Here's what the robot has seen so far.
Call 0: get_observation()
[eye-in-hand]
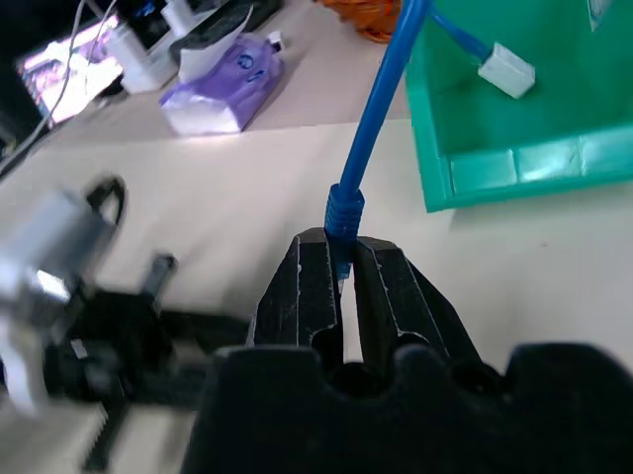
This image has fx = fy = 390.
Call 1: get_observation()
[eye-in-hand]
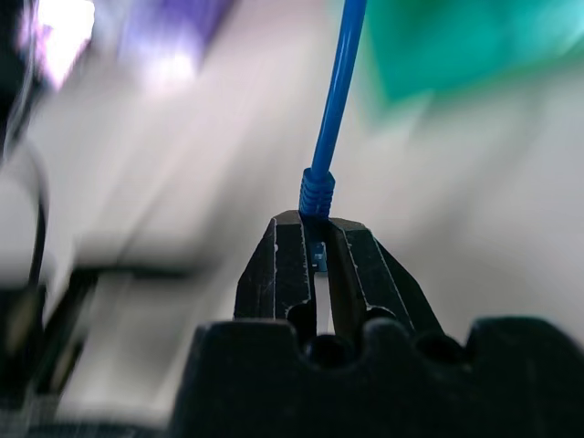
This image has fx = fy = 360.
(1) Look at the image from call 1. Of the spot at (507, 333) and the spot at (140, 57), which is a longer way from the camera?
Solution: The spot at (140, 57).
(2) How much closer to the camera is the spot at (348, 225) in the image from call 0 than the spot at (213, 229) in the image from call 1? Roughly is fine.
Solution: 11 cm.
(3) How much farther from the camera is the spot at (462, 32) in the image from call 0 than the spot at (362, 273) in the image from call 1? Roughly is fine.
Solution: 18 cm.
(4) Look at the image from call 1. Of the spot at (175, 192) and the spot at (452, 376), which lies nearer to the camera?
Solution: The spot at (452, 376).
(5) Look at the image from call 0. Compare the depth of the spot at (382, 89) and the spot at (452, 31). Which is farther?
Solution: The spot at (452, 31).
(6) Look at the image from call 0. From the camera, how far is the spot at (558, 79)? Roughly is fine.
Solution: ~25 cm.
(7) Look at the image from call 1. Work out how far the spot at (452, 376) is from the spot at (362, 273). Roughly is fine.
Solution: ~3 cm.
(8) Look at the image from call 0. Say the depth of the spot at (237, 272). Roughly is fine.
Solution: ~26 cm.
